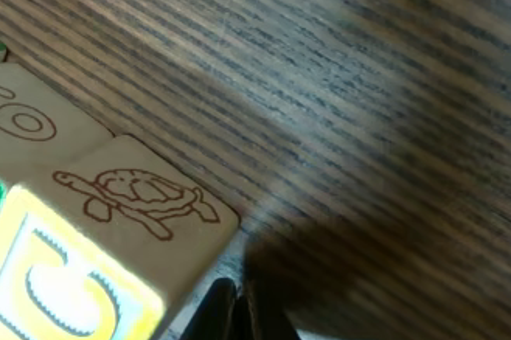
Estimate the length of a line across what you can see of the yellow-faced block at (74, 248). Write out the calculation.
True size ≈ 3.0 cm
Opposite edges: (7, 198), (165, 316)
Size in the image = √((165 - 7)² + (316 - 198)²) = 197 px
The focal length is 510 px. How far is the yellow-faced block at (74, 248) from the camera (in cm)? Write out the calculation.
Depth = focal length × true size / size in the image = 510 × 3.0 / 197 = 7.8 cm
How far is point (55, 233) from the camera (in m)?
0.075
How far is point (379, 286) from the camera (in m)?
0.091
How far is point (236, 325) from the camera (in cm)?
8.2
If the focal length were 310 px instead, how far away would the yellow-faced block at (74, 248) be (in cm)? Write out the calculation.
Depth = focal length × true size / size in the image = 310 × 3.0 / 197 = 4.7 cm
